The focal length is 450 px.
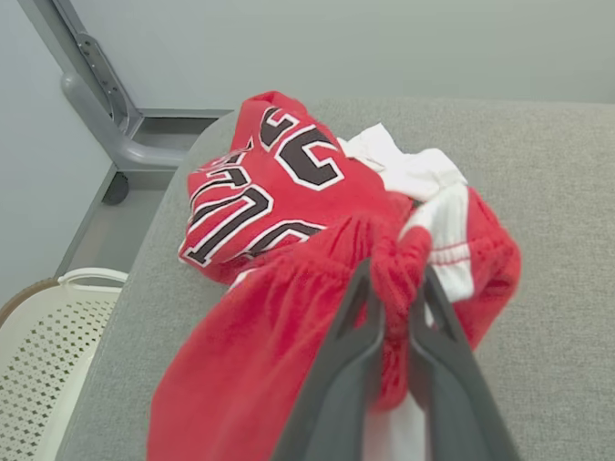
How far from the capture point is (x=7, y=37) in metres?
0.628

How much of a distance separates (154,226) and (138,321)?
9.2 cm

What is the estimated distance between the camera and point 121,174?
87.8 centimetres

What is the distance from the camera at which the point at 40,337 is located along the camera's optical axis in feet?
2.054

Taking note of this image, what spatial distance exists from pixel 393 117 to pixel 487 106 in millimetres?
93

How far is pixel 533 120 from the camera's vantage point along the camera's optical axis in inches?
15.28

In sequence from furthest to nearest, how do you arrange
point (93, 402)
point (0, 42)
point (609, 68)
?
1. point (609, 68)
2. point (0, 42)
3. point (93, 402)

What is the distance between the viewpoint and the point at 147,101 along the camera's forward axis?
0.937 meters

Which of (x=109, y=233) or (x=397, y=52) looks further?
(x=109, y=233)

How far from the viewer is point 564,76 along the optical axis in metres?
0.719

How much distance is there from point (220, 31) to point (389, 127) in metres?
0.499

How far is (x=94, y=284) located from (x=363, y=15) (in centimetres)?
55.8

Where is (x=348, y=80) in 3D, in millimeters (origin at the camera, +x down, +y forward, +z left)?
(-269, 810, -75)

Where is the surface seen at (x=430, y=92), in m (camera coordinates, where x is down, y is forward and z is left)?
(-0.251, 0.794, -0.223)

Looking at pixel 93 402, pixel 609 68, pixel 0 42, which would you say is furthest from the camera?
pixel 609 68

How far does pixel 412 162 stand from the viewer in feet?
0.997

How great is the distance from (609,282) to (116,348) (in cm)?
34.5

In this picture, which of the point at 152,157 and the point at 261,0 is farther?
the point at 152,157

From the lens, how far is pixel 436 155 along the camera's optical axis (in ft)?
0.979

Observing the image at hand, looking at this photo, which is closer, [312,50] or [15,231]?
[15,231]

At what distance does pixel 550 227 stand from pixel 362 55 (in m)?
0.554

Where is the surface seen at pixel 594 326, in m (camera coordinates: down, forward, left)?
(0.062, 0.258, -0.184)

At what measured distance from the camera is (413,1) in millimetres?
677
